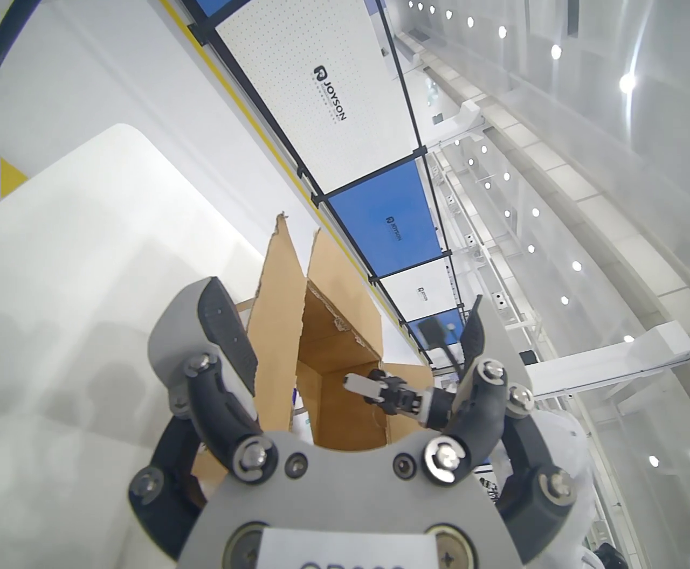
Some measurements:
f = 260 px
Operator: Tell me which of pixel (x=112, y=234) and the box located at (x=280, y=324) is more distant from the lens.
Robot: Pixel (x=112, y=234)
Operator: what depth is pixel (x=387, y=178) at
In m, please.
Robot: About 2.48 metres
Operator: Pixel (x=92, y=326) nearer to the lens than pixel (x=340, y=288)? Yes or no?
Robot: Yes
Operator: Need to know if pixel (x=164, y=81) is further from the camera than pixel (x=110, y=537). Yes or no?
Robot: Yes
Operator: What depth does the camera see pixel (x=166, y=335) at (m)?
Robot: About 0.08 metres
